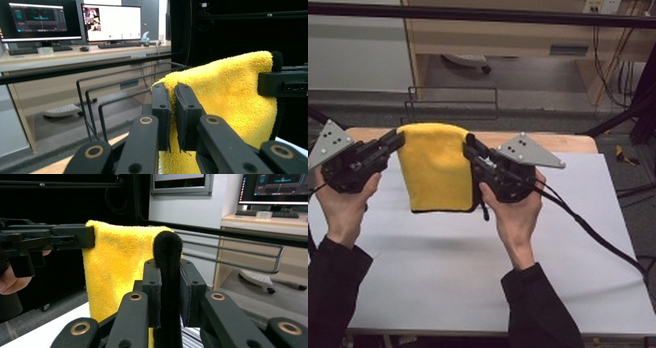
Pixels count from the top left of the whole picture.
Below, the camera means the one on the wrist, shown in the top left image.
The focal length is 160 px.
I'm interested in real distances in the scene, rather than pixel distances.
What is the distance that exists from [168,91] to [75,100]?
1432 mm

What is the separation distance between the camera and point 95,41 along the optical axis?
5.325 ft

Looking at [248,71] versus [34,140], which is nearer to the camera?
[248,71]

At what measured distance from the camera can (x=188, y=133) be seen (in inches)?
3.19

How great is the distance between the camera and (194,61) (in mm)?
1548

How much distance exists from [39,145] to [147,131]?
1671 mm

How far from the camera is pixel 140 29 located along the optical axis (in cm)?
179.4

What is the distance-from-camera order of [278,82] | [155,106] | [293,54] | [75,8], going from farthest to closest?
1. [75,8]
2. [293,54]
3. [278,82]
4. [155,106]

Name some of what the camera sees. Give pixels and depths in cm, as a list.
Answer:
- yellow fabric (224, 98): 16.2 cm

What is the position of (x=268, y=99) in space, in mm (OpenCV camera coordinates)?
(117, 13, 160)

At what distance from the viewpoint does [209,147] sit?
6.3 cm

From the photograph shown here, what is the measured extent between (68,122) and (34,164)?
0.511 m

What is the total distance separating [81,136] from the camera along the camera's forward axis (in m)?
1.439

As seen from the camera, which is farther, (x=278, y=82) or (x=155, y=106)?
(x=278, y=82)

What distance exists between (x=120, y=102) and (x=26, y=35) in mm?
1152

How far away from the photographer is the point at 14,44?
135.8 cm

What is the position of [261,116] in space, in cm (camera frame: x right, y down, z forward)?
(11.0, 3.0, 16.0)

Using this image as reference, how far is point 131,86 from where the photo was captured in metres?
1.642
